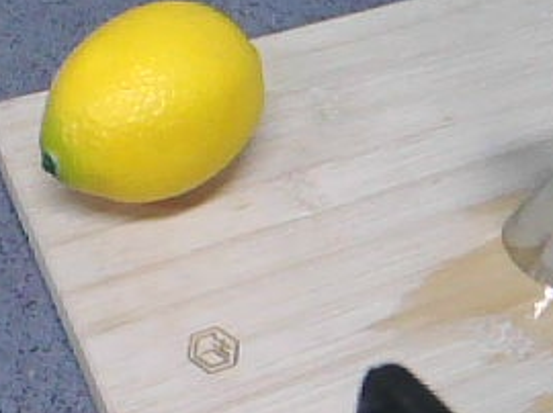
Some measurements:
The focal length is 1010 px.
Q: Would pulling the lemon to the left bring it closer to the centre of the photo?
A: No.
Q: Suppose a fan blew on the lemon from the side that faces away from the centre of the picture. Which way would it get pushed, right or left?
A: Right.
